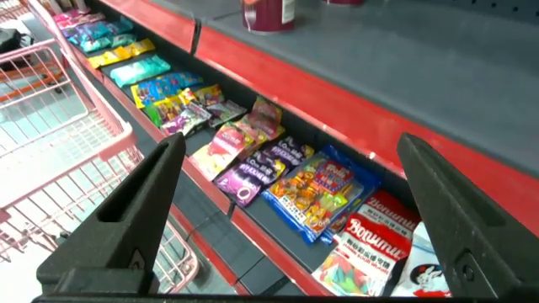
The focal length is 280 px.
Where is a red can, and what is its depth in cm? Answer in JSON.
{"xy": [268, 13], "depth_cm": 29.9}
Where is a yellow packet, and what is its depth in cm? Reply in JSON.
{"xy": [119, 55], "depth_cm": 120.3}
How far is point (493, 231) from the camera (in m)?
0.075
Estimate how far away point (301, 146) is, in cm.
76.7
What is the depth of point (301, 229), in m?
0.572
